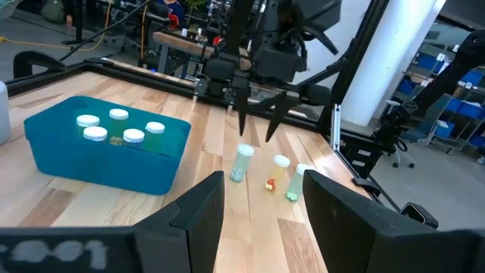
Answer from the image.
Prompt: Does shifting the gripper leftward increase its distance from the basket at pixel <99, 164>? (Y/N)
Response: N.

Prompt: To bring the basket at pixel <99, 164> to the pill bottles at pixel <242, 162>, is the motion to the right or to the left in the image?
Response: right

